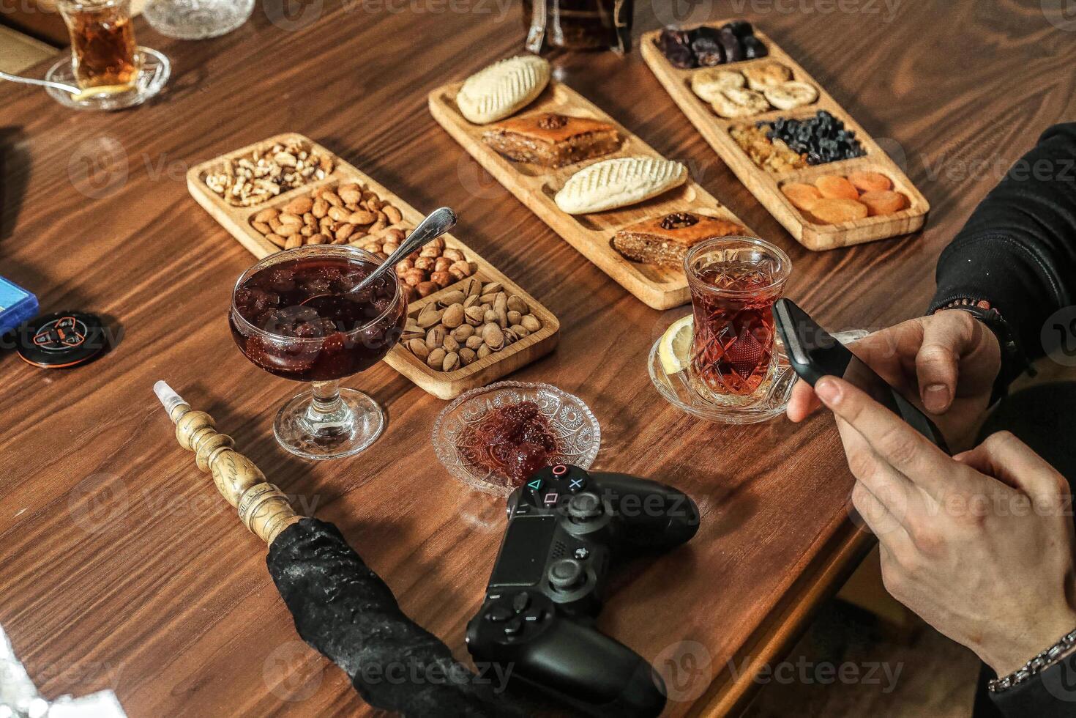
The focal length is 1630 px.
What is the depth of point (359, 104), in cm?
133.9
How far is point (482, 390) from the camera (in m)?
1.051
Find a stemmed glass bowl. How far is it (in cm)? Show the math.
Location: (318, 341)
Opposite edges: (306, 247), (336, 458)
Apparent size = √((336 − 306)² + (458 − 247)²) = 213 px
Actual size ≈ 13.1 cm
Depth = focal length × actual size / apparent size = 1630 × 13.1 / 213 = 100.2 cm
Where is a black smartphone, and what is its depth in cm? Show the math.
Location: (842, 364)
Opposite edges: (774, 316), (948, 448)
Apparent size = √((948 − 774)² + (448 − 316)²) = 218 px
Actual size ≈ 12.4 cm
Depth = focal length × actual size / apparent size = 1630 × 12.4 / 218 = 92.7 cm
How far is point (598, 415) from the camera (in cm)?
105.8
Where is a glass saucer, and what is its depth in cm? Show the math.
Location: (735, 405)
Opposite edges: (666, 398), (867, 334)
Apparent size = √((867 − 666)² + (398 − 334)²) = 211 px
Actual size ≈ 13.7 cm
Depth = focal length × actual size / apparent size = 1630 × 13.7 / 211 = 105.8 cm
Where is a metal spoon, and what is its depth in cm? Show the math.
Location: (403, 250)
Opposite edges: (299, 305), (454, 212)
Apparent size = √((454 − 299)² + (305 − 212)²) = 181 px
Actual size ≈ 11.6 cm
Depth = focal length × actual size / apparent size = 1630 × 11.6 / 181 = 104.5 cm
